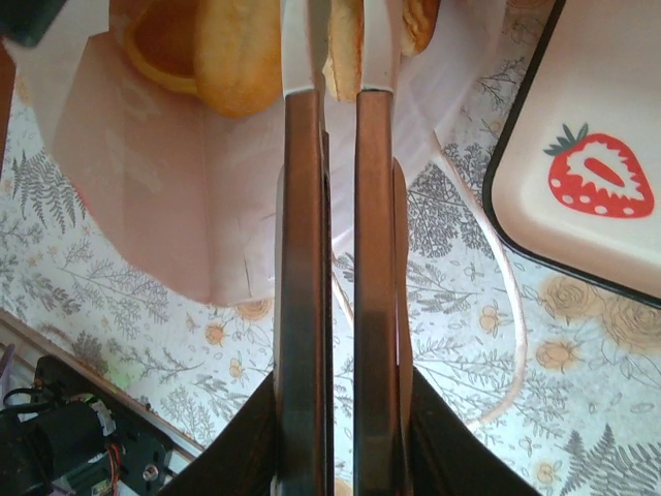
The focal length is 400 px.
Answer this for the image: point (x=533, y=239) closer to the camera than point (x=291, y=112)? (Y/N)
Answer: N.
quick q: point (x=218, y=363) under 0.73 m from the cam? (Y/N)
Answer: Y.
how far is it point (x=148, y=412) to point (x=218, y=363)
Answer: ~0.110 m.
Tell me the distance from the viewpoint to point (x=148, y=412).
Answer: ~0.406 m.
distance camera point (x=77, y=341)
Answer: ~0.444 m.
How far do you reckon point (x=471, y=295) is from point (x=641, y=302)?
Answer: ~0.095 m.
